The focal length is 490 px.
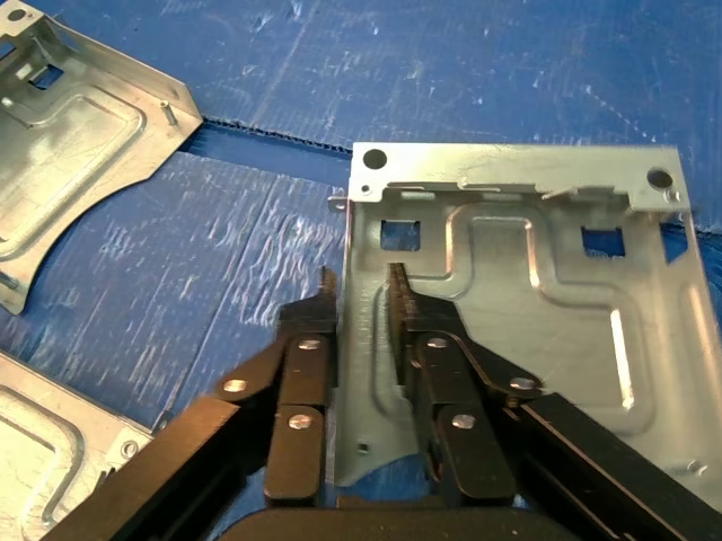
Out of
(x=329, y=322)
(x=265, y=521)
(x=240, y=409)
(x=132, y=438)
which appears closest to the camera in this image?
(x=265, y=521)

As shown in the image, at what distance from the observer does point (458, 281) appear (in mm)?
174

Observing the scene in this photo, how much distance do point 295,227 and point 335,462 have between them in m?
0.097

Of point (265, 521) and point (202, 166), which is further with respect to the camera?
point (202, 166)

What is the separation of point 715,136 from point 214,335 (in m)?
0.237

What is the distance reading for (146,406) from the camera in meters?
0.170

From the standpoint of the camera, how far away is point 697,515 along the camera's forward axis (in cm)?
7.1

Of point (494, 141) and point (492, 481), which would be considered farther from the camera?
point (494, 141)

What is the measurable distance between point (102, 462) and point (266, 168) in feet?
0.435

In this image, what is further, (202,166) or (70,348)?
(202,166)

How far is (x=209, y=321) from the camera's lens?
0.184 m

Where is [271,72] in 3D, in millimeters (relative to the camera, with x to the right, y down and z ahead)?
(-45, -98, 242)

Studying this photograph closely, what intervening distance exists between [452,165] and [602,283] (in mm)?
66

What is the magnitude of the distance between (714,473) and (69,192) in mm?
254

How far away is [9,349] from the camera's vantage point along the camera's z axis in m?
0.178

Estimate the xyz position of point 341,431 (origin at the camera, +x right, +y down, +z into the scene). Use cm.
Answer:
(-0.6, 4.9, 14.9)

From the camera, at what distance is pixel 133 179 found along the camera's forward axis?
21.2cm

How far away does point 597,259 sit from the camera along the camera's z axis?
0.588 ft

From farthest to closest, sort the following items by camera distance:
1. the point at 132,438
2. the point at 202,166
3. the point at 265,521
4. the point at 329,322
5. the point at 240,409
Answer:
the point at 202,166 → the point at 132,438 → the point at 329,322 → the point at 240,409 → the point at 265,521

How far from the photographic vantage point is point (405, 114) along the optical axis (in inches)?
9.13

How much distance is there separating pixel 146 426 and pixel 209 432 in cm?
10.0

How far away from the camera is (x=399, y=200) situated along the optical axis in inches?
7.18

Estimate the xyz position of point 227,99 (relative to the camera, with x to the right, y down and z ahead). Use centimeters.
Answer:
(-6.5, -8.2, 23.4)
